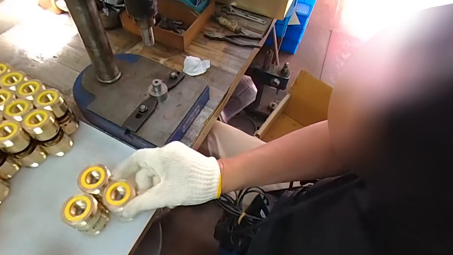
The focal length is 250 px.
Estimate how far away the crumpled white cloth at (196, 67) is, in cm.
60.0
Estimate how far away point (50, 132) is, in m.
0.402
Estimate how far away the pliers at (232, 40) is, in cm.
68.3
